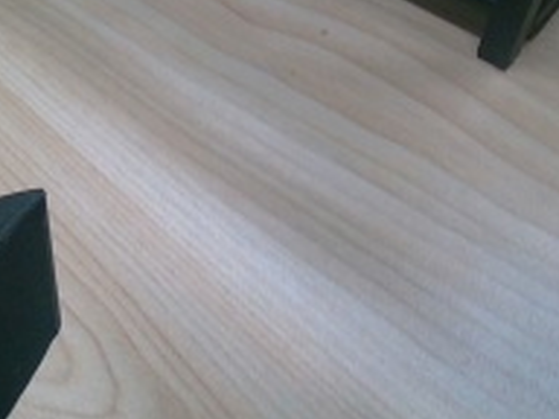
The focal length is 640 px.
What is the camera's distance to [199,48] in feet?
0.527

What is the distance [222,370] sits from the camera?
0.118m

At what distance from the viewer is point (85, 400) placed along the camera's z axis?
11.6cm

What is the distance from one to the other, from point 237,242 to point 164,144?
0.031 metres

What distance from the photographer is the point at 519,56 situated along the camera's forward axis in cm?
15.7

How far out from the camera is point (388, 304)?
0.125 meters

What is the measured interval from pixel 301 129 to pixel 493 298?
0.056 m

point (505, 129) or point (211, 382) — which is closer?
point (211, 382)

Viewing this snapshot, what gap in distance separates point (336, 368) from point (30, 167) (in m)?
0.080

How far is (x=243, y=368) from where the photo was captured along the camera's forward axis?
119mm

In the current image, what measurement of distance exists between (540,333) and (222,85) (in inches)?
3.50

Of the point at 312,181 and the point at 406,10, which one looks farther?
the point at 406,10

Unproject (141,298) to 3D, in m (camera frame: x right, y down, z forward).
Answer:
(-0.027, 0.017, 0.126)

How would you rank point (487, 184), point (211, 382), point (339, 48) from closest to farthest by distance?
1. point (211, 382)
2. point (487, 184)
3. point (339, 48)

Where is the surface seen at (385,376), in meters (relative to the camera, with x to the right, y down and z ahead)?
(0.019, 0.030, 0.118)

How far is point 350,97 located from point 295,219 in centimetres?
3.6

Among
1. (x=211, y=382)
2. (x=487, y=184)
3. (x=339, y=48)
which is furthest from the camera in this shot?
(x=339, y=48)

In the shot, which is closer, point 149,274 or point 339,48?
point 149,274

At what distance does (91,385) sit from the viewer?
0.117m

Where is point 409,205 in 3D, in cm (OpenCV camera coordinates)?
(2.8, -0.1, 13.6)

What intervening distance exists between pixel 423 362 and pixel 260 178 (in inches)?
2.00

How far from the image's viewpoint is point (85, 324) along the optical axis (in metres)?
0.123

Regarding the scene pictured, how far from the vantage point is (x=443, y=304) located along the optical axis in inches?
4.89
